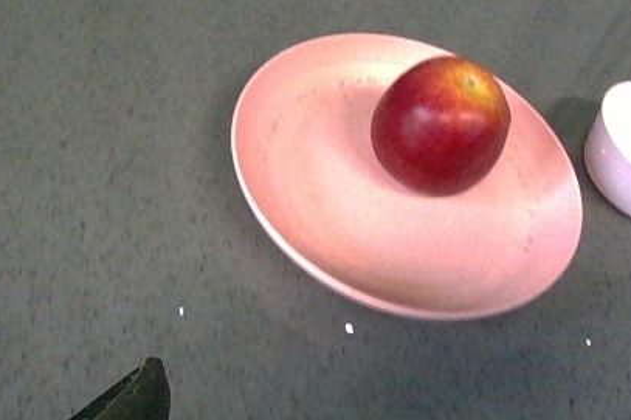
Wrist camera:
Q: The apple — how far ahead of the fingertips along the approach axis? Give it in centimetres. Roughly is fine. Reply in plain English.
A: The apple: 26 centimetres.
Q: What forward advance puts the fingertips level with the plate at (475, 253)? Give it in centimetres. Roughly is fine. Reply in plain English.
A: 24 centimetres.
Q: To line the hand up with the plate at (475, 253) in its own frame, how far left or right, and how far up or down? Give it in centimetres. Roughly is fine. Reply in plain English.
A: Move 6 centimetres right and 11 centimetres down.
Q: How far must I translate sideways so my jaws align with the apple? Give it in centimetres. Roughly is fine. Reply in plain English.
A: Probably 4 centimetres right.
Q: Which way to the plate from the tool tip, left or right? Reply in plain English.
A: Right.
